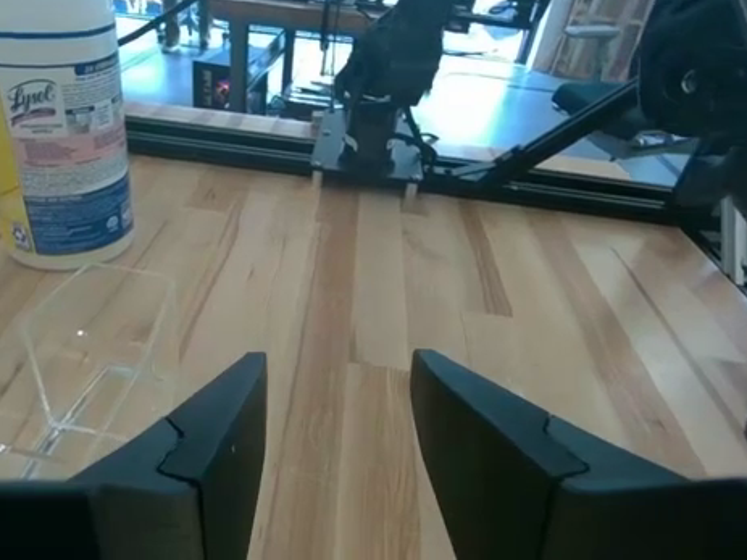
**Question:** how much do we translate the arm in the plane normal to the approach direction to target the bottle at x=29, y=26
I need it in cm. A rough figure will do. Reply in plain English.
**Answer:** Getting the TCP in line with the bottle takes 18 centimetres to the left and 9 centimetres up.

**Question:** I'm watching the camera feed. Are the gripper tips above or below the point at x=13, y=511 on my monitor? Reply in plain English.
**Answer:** In the shot, the gripper tips are above the point at x=13, y=511.

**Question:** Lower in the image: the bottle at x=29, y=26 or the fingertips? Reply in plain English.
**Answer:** In the image, the fingertips appear lower than the bottle at x=29, y=26.

